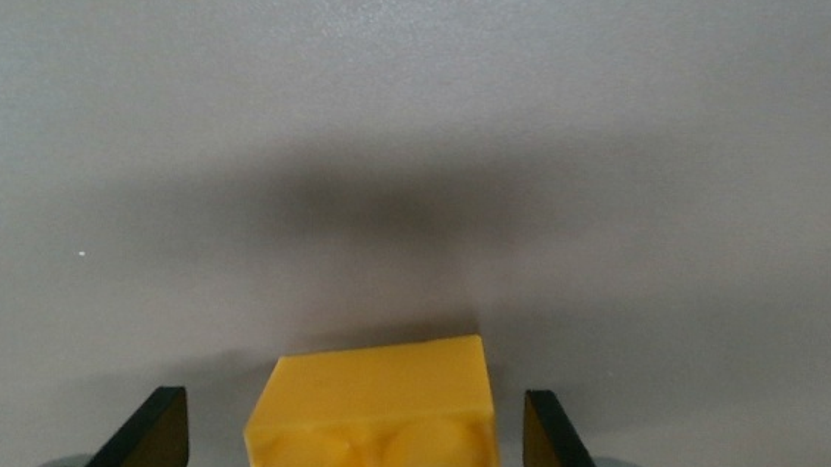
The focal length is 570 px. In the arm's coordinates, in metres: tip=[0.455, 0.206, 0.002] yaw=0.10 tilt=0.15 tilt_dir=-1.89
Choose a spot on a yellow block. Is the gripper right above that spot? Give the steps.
Yellow block: at (362, 436)
Going straight down, the gripper lands at: (358, 402)
Error right in the image: about 0.005 m
Error up in the image: about 0.009 m (measured in the arm's xy plane; from this camera angle, the point appears below the landing spot)
Image right, in the arm's axes = (cos(yaw), sin(yaw)) = (cos(0.10), sin(0.10)) = (0.995, 0.100)
Image up, in the arm's axes = (-sin(yaw), cos(yaw)) = (-0.100, 0.995)
Move = error right * image right + error up * image up = 0.005 * (0.995, 0.100) + 0.009 * (-0.100, 0.995) = (0.004, 0.009) m
Goal = tip + move = (0.455, 0.206) + (0.004, 0.009) = (0.459, 0.215) m
Length of the move = sqrt(0.004^2 + 0.009^2) = 0.010 m
Lined up (within 0.02 m)? 0.010 < 0.02, so yes
